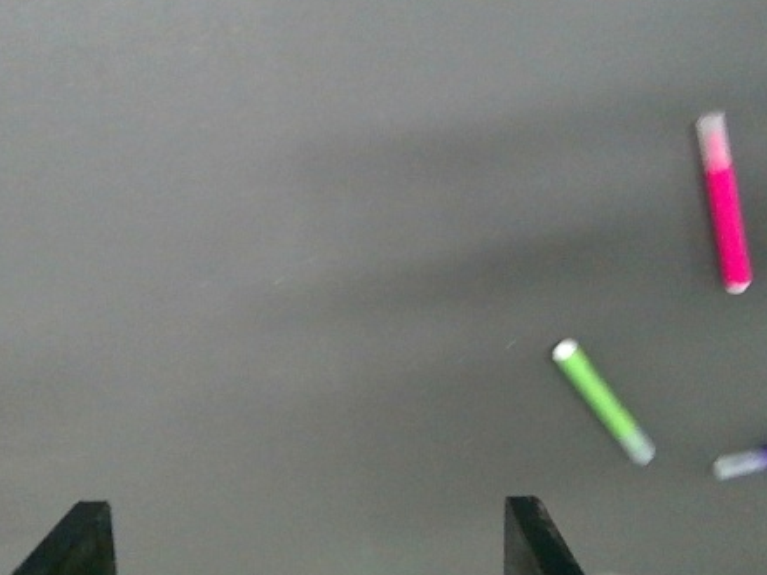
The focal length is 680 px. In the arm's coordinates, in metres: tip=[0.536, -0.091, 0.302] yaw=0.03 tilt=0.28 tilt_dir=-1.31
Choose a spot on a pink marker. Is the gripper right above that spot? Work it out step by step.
Pink marker: at (722, 192)
Going straight down, the gripper lands at: (306, 219)
Gap right in the image: about 0.283 m
Gap up in the image: about 0.010 m
Image right, in the arm's axes = (cos(yaw), sin(yaw)) = (cos(0.03), sin(0.03)) = (1.000, 0.030)
Image up, in the arm's axes = (-sin(yaw), cos(yaw)) = (-0.030, 1.000)
Move = gap right * image right + gap up * image up = 0.283 * (1.000, 0.030) + 0.010 * (-0.030, 1.000) = (0.283, 0.018) m
Goal = tip + move = (0.536, -0.091) + (0.283, 0.018) = (0.819, -0.073) m
Length of the move = sqrt(0.283^2 + 0.018^2) = 0.284 m
Lined up (within 0.02 m)? 0.284 >= 0.02, so no
